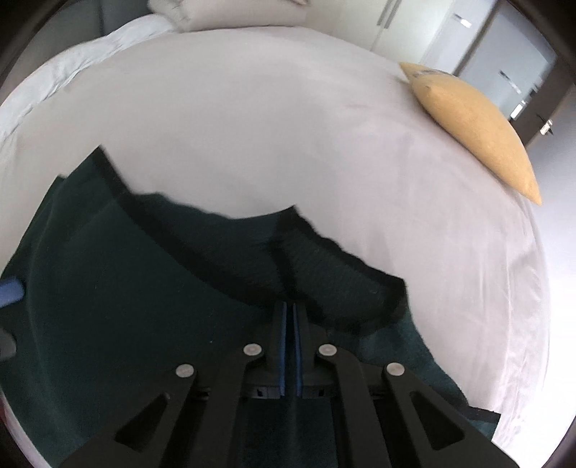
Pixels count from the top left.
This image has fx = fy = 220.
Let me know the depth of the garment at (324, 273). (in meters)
approx. 0.134 m
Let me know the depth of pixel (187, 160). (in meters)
approx. 0.147 m
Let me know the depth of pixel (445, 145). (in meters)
approx. 0.259 m
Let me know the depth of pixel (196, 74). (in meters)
approx. 0.225 m
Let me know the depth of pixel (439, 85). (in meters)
approx. 0.219 m
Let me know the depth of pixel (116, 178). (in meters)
approx. 0.131 m
